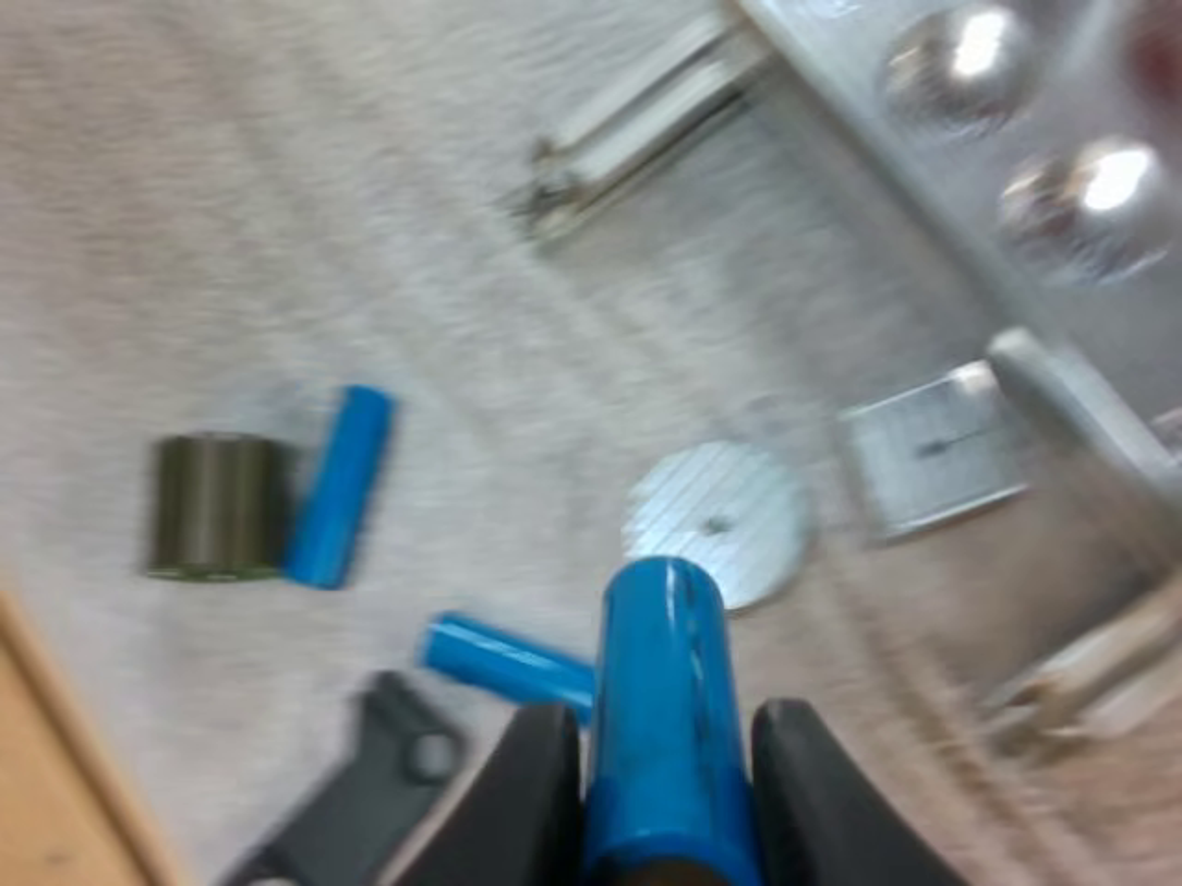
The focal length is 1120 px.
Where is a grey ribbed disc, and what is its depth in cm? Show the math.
Pixel: (724, 506)
Edges: (645, 477), (802, 559)
Size in the image = √((802 − 645)² + (559 − 477)²) = 177 px
Real size ≈ 5.0 cm
Distance = focal length × real size ÷ size in the image = 1120 × 5.0 ÷ 177 = 31.6 cm
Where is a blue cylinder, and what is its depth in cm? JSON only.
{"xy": [671, 792], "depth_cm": 9.5}
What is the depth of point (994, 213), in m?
0.30
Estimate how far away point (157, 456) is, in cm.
34.1
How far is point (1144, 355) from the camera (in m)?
0.29
